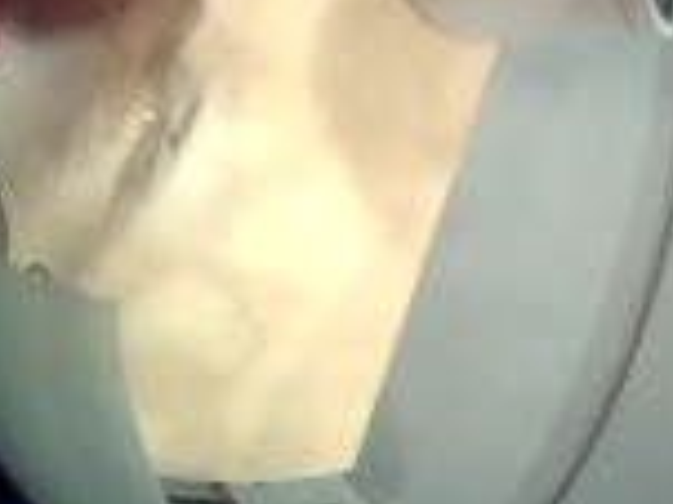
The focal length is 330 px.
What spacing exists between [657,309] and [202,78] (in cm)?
72.6

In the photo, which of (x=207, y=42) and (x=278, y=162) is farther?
(x=278, y=162)

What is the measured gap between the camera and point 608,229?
1.732 feet

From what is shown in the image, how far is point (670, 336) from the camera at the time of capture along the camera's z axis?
43.0 centimetres

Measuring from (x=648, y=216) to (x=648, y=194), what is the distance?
0.045 m

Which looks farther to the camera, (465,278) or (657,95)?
(465,278)

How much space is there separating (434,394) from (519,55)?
96.8 centimetres

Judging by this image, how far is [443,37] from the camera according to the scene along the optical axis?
0.876 ft

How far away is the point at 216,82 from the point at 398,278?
0.247 metres

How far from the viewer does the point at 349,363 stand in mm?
379

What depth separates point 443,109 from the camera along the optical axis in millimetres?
302

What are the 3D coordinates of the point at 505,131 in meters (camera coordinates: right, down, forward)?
(0.424, -0.289, 0.747)

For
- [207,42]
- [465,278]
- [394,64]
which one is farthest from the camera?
[465,278]

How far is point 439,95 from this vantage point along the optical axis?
11.55 inches

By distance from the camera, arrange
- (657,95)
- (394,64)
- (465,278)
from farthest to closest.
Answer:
(465,278)
(657,95)
(394,64)

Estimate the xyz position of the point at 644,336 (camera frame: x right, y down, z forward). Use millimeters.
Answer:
(511, 218, 472)

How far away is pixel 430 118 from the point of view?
0.987 feet

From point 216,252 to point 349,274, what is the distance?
0.393 feet

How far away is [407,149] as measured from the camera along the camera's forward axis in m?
0.305

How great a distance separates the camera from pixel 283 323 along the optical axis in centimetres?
32.7

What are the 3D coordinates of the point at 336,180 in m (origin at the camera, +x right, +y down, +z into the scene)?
(-0.001, -0.058, 0.290)

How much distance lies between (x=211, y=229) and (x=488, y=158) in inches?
29.27

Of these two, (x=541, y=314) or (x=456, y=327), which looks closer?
(x=541, y=314)
